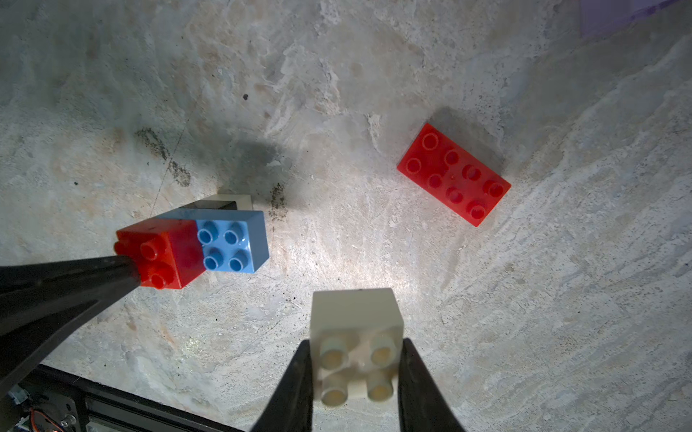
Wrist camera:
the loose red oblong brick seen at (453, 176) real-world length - 6.2 cm
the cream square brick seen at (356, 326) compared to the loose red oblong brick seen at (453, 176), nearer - The cream square brick
